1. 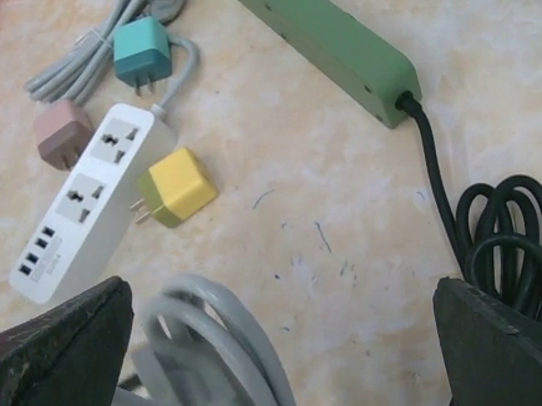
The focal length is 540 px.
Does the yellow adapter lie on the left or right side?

Left

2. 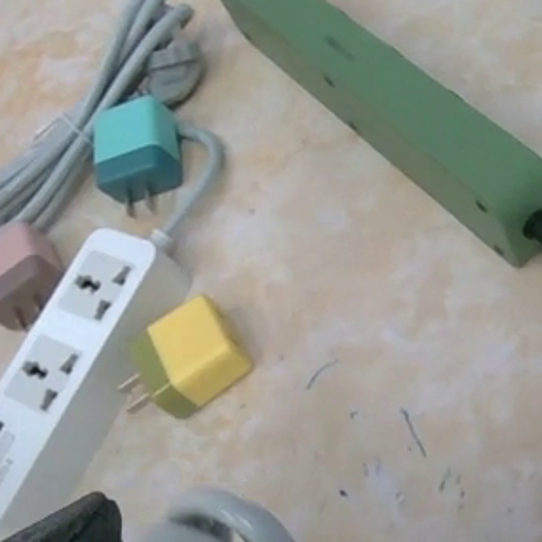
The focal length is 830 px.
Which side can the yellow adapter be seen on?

Left

